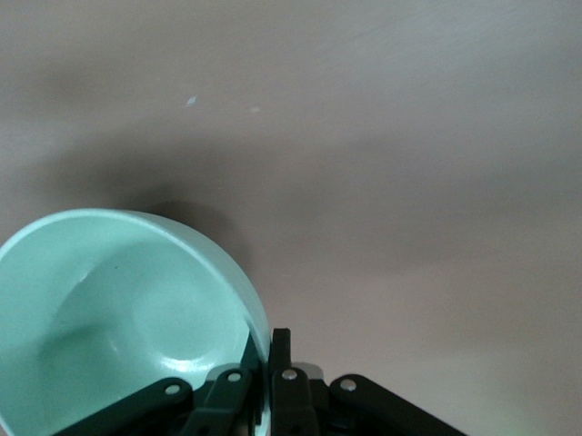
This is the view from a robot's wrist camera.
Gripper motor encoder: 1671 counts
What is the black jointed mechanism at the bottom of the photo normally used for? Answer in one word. Gripping
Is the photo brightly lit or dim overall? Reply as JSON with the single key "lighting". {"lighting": "dim"}
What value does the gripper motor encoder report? The gripper motor encoder reports 1671 counts.
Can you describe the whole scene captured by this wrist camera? A pale mint-green, rounded container sits at the lower left, with black gripper fingers at its rim. Behind it is a plain greyish-beige surface with soft shadows and a couple of tiny light specks.
Is the surface at column 311, row 107 located more distant from the camera compared to the surface at column 205, row 284? yes
How far into the scene is the green bowl near column 119, row 310, counting from the camera? Measure in mm. 210
